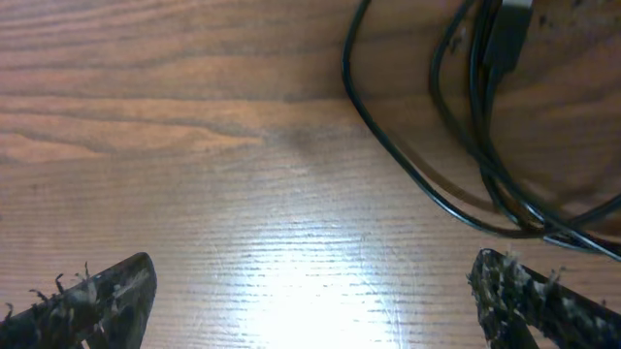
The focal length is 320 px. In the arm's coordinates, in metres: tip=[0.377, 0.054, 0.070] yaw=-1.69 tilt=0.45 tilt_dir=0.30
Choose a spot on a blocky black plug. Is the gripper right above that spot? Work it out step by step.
Blocky black plug: pixel (505, 28)
Going straight down, the gripper lands at: (335, 234)
Error right in the image ≈ 0.078 m
Error up in the image ≈ 0.100 m
Image right, in the arm's axes = (cos(yaw), sin(yaw)) = (cos(-1.69), sin(-1.69)) = (-0.119, -0.993)
Image up, in the arm's axes = (-sin(yaw), cos(yaw)) = (0.993, -0.119)
Move = error right * image right + error up * image up = 0.078 * (-0.119, -0.993) + 0.100 * (0.993, -0.119) = (0.090, -0.089) m
Goal = tip + move = (0.377, 0.054) + (0.090, -0.089) = (0.467, -0.035) m
Length of the move = sqrt(0.090^2 + (-0.089)^2) = 0.127 m
Lined up (within 0.02 m)? 0.127 >= 0.02, so no
